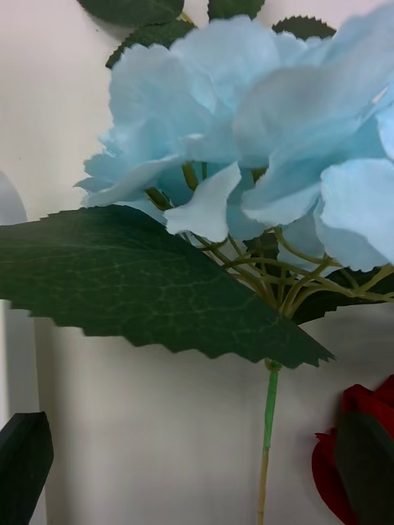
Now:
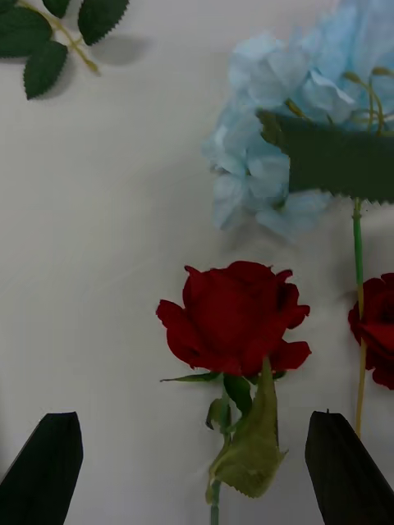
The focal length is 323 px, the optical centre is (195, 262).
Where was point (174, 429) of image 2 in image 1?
out of view
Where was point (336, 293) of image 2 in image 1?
out of view
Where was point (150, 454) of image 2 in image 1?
out of view
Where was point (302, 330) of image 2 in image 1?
out of view
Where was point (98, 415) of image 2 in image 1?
out of view
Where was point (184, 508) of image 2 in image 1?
out of view
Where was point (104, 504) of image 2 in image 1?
out of view
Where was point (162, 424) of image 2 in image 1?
out of view
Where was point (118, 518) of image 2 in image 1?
out of view
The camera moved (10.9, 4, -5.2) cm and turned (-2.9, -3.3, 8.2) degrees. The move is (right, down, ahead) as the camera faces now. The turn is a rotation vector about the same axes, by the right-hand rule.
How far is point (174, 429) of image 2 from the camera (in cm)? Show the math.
Same point in image 1: out of view, so can't triangulate
Depth by eye ≈ 22.0 cm
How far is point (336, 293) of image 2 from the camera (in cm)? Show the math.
Same point in image 1: out of view, so can't triangulate
Depth by eye ≈ 23.6 cm
